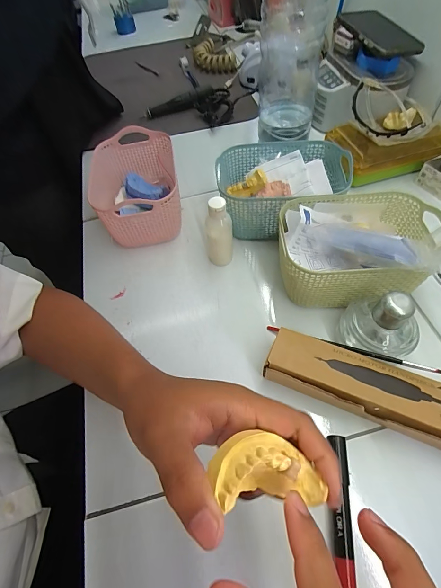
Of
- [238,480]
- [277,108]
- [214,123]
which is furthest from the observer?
[214,123]

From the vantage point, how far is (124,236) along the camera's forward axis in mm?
441

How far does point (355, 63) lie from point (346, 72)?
0.77 inches

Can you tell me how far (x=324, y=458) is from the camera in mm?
174

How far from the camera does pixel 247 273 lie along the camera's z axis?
1.401ft

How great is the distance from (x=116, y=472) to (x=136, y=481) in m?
0.023

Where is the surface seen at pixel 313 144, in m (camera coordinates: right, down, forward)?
(0.131, -0.212, 0.439)

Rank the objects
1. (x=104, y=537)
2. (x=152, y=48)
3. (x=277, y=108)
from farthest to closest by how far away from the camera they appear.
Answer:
(x=152, y=48), (x=277, y=108), (x=104, y=537)

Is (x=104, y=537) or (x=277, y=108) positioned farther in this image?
(x=277, y=108)

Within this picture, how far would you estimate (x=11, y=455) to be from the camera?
0.369m

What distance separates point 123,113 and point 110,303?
48.3cm

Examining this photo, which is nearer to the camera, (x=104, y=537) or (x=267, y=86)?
(x=104, y=537)

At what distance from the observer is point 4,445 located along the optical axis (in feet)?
1.211

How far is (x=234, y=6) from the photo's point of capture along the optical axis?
2.858 ft

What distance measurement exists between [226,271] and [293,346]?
159 millimetres

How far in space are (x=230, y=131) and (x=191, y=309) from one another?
16.37 inches

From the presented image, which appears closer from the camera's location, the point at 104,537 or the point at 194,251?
the point at 104,537

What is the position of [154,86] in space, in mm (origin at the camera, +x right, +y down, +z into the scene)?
(-171, -537, 803)

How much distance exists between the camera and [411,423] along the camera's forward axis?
0.906 ft

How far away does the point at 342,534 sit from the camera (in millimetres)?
252

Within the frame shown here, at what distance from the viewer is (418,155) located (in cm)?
47.4

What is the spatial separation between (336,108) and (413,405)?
49.2 centimetres

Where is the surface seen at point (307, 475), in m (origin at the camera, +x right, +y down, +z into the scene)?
(0.050, 0.105, 0.179)
